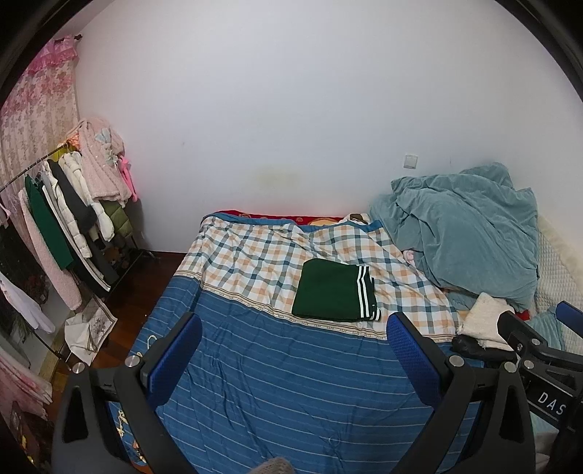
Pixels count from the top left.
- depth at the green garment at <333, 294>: 3.0 feet
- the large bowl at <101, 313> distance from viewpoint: not found
